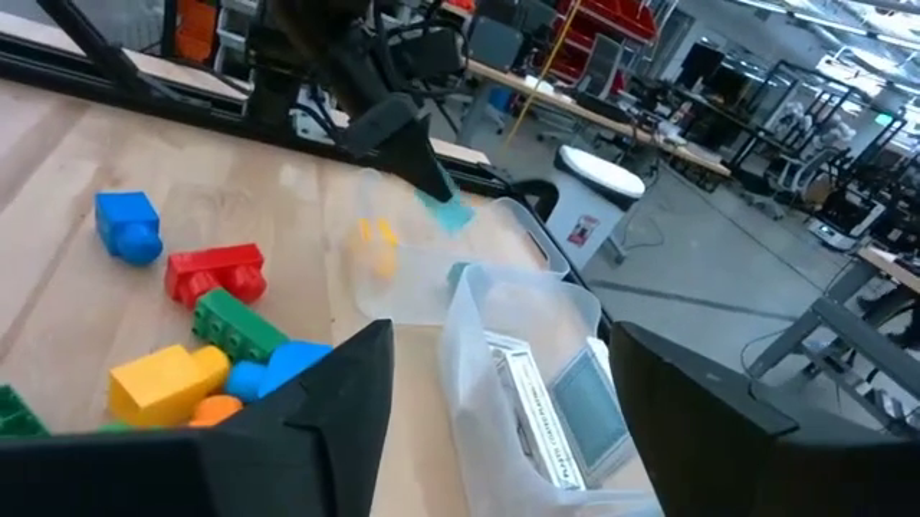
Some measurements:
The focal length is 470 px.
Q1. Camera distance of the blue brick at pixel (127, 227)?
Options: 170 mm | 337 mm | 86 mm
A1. 337 mm

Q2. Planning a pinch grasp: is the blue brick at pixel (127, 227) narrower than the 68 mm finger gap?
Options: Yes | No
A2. Yes

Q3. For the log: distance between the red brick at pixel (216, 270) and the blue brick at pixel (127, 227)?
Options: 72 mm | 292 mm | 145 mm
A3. 72 mm

